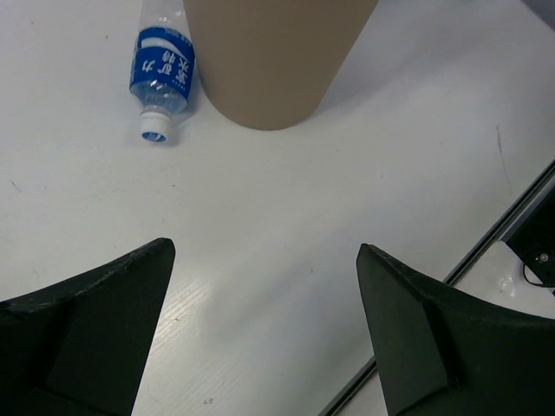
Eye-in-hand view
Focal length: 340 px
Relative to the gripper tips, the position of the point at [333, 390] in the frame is lower.
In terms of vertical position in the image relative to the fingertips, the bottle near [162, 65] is further up.
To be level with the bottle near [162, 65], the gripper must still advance 26.0 cm.
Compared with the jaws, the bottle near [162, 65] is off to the left.
